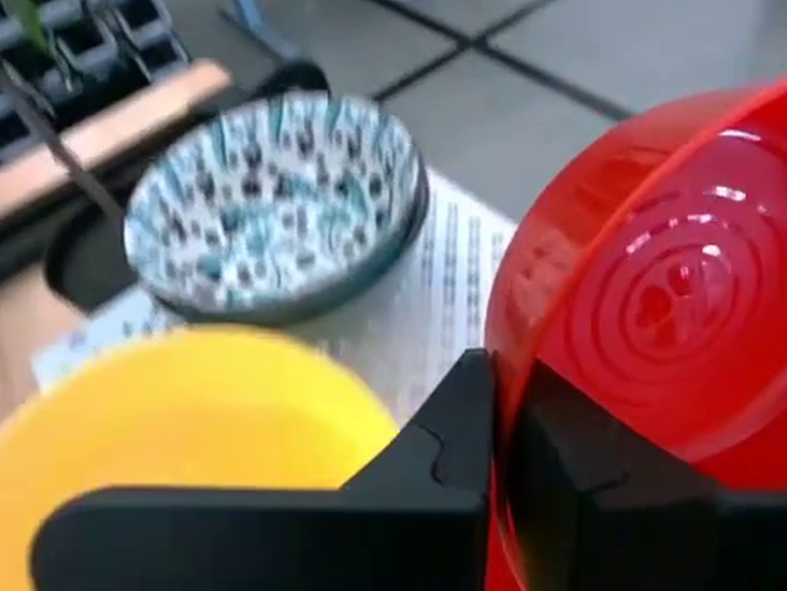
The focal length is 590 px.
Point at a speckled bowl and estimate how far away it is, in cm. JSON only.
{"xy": [271, 215], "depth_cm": 27.9}
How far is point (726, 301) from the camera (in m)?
0.139
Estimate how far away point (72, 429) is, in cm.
15.9
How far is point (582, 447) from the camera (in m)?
0.067
